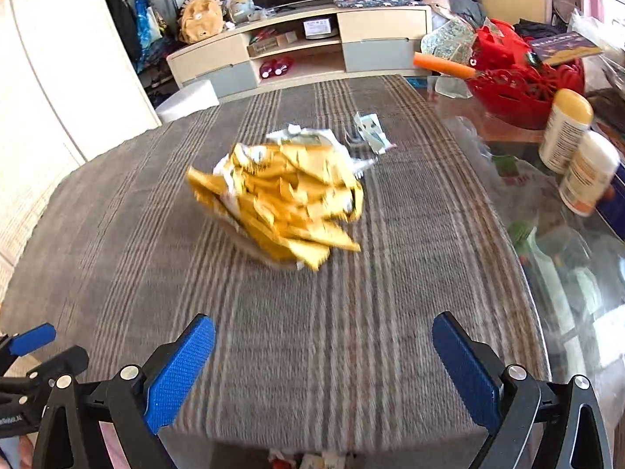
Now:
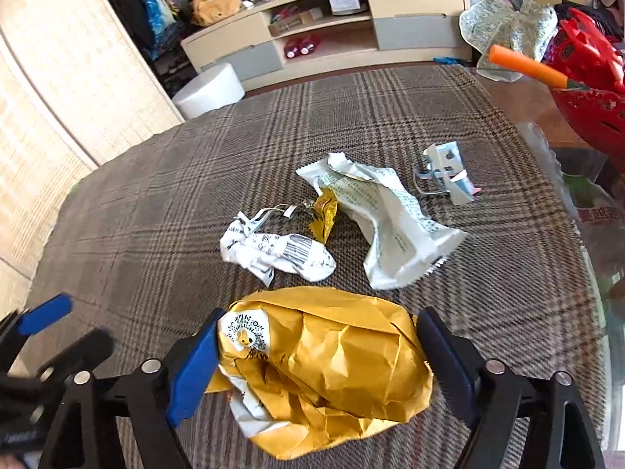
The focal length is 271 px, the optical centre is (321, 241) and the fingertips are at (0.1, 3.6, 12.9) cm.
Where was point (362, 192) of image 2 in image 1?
[308, 143]
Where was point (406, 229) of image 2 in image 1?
[332, 158]
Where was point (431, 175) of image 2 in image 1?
[360, 138]
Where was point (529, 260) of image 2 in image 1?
[432, 181]
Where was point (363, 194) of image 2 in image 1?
[309, 144]
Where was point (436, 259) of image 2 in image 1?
[355, 175]
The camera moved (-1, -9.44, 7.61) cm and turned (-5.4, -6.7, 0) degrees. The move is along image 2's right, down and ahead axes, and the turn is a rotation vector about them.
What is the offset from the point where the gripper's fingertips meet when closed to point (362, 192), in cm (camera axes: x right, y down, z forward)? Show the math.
Match in image 1: (308, 143)
Lens distortion: too large to triangulate
Estimated depth ≈ 18.3 cm
Right of the camera = (x − centre x) × depth ÷ focal length = (362 − 321) × 18.3 ÷ 271 = 2.8 cm
Down from the camera = (y − centre y) × depth ÷ focal length = (192 − 241) × 18.3 ÷ 271 = -3.3 cm
Offset = (right, down, depth) − fingertips = (2.8, -3.3, 18.3) − (0.1, 3.6, 12.9) = (2.7, -6.9, 5.4) cm
If I closed now, would that point be between the fingertips? no
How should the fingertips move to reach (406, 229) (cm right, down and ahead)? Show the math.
Match in image 1: (332, 158)
Lens distortion: small
Corrected for the turn = (332, 158) rotated by (5.4, 6.7, 0) degrees = (365, 128)
Disparity in y = 128 − 229 = -101 px
Pixels from centre = 128 − 241 = -113 px
Depth = (focal length × move down − pixels from centre × move ahead) ÷ disparity = (271 × (-9.44) − (-113) × 7.61) ÷ (-101) = (-2558.24 − (-859.93)) ÷ (-101) = -1698.31 ÷ (-101) = 16.8 cm
Right of the camera ≈ 5.5 cm
Down from the camera ≈ -0.8 cm
Offset = (right, down, depth) − fingertips = (5.5, -0.8, 16.8) − (0.1, 3.6, 12.9) = (5.4, -4.4, 3.9) cm
If I closed now, would that point be between the fingertips? no
